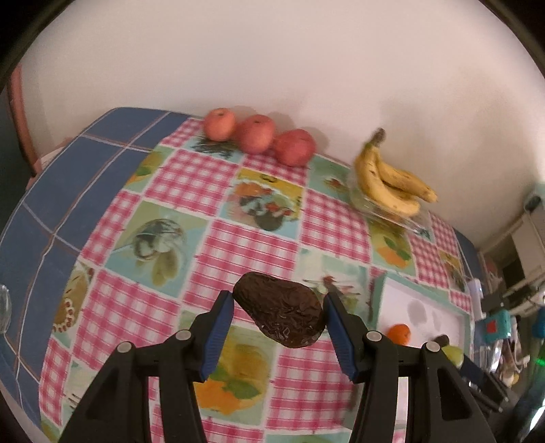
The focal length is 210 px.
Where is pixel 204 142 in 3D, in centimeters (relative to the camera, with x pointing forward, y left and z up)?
(36.1, 14.1, 19.0)

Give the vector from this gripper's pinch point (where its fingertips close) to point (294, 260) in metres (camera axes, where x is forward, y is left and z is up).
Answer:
(0.152, -0.025, 0.007)

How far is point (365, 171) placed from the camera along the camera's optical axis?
30.8 centimetres

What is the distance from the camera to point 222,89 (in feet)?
1.18

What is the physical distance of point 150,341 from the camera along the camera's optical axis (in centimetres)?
18.1

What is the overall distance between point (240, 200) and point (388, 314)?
0.936 ft

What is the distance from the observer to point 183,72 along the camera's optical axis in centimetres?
32.3

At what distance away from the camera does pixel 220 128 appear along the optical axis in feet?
1.12

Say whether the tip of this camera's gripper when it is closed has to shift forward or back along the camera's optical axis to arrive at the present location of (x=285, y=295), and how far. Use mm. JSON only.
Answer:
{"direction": "back", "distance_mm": 25}

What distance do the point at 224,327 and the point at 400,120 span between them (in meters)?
0.48

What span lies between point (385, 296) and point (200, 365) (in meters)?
0.31

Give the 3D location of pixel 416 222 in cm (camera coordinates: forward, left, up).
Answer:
(32.4, -26.0, 3.3)

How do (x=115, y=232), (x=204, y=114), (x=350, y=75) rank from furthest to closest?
(x=204, y=114) > (x=350, y=75) > (x=115, y=232)

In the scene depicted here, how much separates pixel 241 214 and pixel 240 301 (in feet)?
0.65

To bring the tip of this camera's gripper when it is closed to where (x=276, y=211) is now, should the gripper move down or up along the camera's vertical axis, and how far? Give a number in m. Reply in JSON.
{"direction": "up", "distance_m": 0.078}

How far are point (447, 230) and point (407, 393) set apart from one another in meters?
0.47

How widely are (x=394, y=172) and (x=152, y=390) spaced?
48.6 centimetres

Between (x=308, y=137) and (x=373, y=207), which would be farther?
(x=308, y=137)

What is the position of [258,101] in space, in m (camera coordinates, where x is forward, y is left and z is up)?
(0.375, 0.037, 0.294)

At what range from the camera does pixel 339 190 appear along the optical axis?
0.40 m

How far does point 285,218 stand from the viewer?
31.2 centimetres

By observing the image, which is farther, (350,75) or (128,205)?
(350,75)

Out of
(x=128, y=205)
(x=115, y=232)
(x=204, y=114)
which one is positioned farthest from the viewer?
(x=204, y=114)

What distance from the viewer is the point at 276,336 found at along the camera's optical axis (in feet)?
0.34

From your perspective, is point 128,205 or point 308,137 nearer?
point 128,205

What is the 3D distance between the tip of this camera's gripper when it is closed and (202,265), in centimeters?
14.6

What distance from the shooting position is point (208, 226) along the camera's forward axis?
27.4cm
